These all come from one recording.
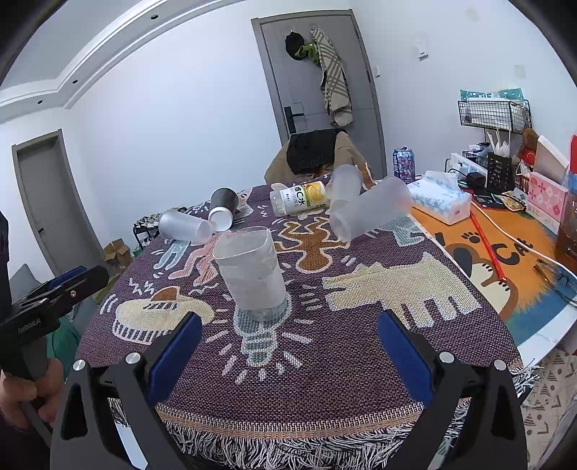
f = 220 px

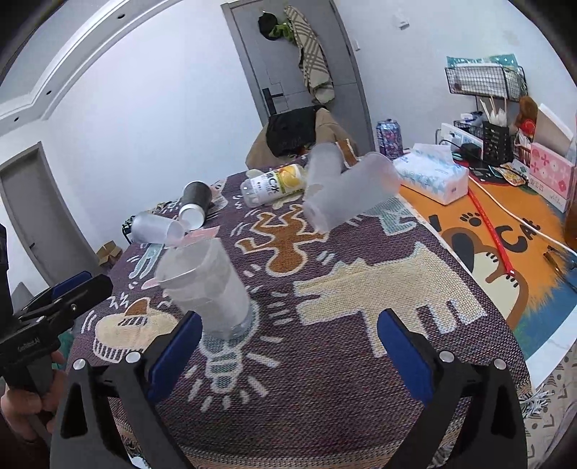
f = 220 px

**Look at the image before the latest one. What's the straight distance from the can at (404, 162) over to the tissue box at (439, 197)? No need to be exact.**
213 mm

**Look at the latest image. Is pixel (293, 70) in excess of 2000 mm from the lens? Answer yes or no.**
no

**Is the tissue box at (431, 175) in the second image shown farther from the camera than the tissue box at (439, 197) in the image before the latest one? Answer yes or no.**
no

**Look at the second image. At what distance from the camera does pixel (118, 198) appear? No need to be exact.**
1812 mm

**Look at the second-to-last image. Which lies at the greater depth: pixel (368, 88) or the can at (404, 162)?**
pixel (368, 88)

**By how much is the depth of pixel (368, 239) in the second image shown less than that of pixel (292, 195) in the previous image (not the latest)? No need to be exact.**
215 mm

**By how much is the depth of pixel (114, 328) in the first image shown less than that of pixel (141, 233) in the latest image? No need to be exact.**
179 mm

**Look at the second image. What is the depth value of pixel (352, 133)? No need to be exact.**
1647 mm

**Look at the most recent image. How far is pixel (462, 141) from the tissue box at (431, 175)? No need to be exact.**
358 mm

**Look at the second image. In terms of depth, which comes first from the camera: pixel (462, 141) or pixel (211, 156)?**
pixel (462, 141)

